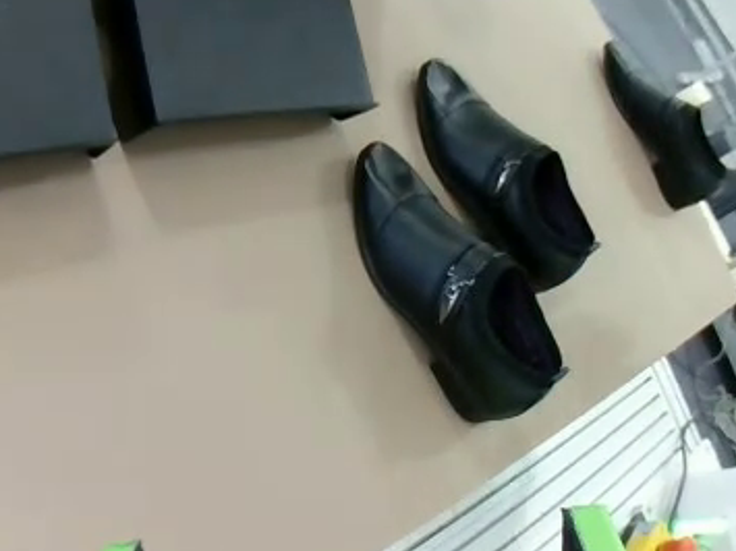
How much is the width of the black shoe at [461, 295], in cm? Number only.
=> 9.8
